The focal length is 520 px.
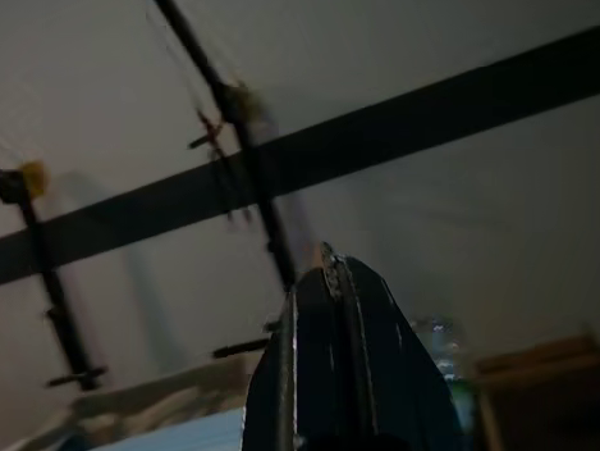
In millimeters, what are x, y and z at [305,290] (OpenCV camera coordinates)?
(1, 11, 94)

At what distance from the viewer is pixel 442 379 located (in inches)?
3.16

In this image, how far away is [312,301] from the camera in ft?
0.30

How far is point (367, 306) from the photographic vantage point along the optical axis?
8.8 cm

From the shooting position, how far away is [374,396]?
0.07 meters

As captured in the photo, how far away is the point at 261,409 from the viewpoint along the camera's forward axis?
7.5 cm

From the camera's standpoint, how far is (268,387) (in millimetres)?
77

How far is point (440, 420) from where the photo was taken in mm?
74

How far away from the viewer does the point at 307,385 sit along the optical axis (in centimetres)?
7.4

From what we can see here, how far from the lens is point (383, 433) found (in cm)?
6.8

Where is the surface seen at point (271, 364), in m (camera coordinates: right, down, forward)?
(-0.004, 0.021, 0.081)

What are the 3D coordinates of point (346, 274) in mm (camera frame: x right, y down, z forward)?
(8, 9, 96)
